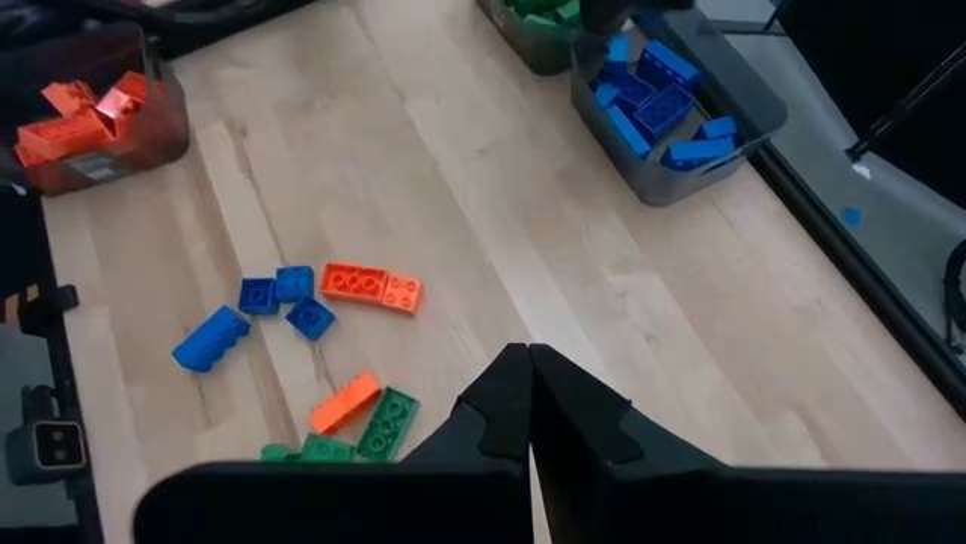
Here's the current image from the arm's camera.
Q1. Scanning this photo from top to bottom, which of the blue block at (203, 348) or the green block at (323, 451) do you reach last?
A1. the green block

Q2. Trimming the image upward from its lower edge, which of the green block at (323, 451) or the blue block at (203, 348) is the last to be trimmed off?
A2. the blue block

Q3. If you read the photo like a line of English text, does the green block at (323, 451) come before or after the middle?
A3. before

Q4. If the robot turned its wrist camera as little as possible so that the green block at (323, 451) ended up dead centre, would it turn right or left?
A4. left

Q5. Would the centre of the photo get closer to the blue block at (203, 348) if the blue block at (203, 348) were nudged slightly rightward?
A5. yes

